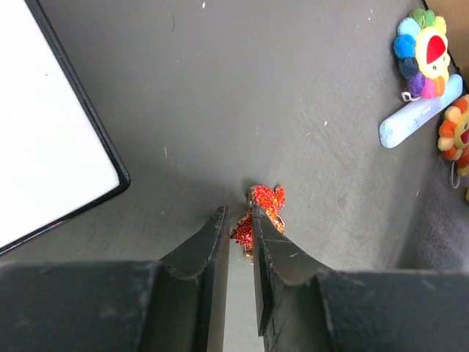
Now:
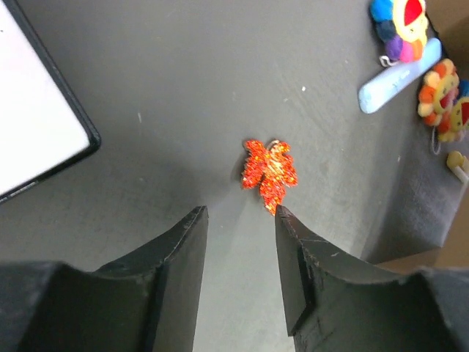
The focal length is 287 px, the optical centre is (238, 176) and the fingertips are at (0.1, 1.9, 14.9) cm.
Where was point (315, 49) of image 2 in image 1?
[338, 84]
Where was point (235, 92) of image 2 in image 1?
[259, 128]
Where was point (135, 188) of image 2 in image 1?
[156, 221]
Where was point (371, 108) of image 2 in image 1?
[392, 142]
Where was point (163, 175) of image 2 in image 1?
[183, 209]
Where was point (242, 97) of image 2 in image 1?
[265, 132]
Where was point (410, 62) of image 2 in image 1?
[432, 98]
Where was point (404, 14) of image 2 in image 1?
[427, 52]
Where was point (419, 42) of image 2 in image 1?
[441, 78]
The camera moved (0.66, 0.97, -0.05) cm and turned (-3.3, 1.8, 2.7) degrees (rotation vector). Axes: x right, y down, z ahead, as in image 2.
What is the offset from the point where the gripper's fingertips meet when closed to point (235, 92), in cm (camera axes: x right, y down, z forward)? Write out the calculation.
In image 1: (259, 128)
Lens distortion: small
Corrected for the turn = (259, 128) rotated by (3.3, -1.8, -2.7) degrees = (247, 110)
Disparity in y = 110 - 92 = 18 px
Pixels from centre = 110 - 176 = -66 px
Depth = (focal length × move down - pixels from centre × move ahead) / disparity = (287 × 0.97 - (-66) × (-0.05)) / 18 = (278.39 - 3.3) / 18 = 275.09 / 18 = 15.3 cm
Right of the camera = (x - centre x) × depth / focal length = (235 - 238) × 15.3 / 287 = -0.2 cm
Down from the camera = (y - centre y) × depth / focal length = (92 - 176) × 15.3 / 287 = -4.5 cm
Offset = (right, down, depth) - fingertips = (-0.2, -4.5, 15.3) - (0.1, 1.9, 14.9) = (-0.3, -6.4, 0.4) cm
Between the fingers? no
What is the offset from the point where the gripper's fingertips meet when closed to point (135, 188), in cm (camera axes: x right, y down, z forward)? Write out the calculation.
In image 1: (156, 221)
Lens distortion: small
Corrected for the turn = (156, 221) rotated by (3.3, -1.8, -2.7) degrees = (149, 209)
Disparity in y = 209 - 188 = 21 px
Pixels from centre = 209 - 176 = 33 px
Depth = (focal length × move down - pixels from centre × move ahead) / disparity = (287 × 0.97 - 33 × (-0.05)) / 21 = (278.39 - (-1.65)) / 21 = 280.04 / 21 = 13.3 cm
Right of the camera = (x - centre x) × depth / focal length = (135 - 238) × 13.3 / 287 = -4.8 cm
Down from the camera = (y - centre y) × depth / focal length = (188 - 176) × 13.3 / 287 = 0.6 cm
Offset = (right, down, depth) - fingertips = (-4.8, 0.6, 13.3) - (0.1, 1.9, 14.9) = (-4.9, -1.3, -1.6) cm
Between the fingers? no
